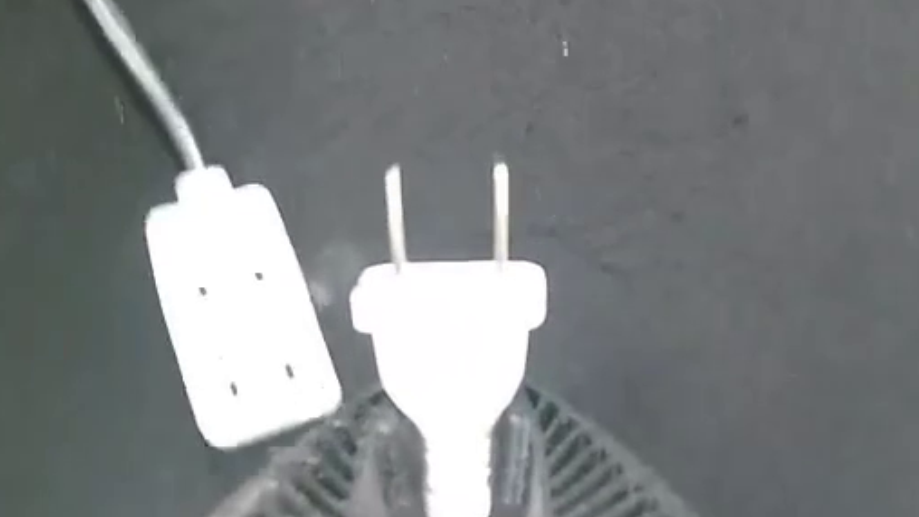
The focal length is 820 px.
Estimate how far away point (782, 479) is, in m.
0.222
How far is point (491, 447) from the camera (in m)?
0.128
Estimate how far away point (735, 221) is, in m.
0.227
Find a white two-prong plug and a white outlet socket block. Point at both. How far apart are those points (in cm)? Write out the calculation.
White two-prong plug: at (449, 320), depth ≈ 11.7 cm
White outlet socket block: at (237, 311), depth ≈ 17.6 cm
Difference in the image plane ≈ 5.0 cm
Depth difference = 17.6 - 11.7 = 5.9 cm
Straight-line distance = √(difference in the image plane² + depth difference²) = √(5.0² + 5.9²) = 7.7 cm
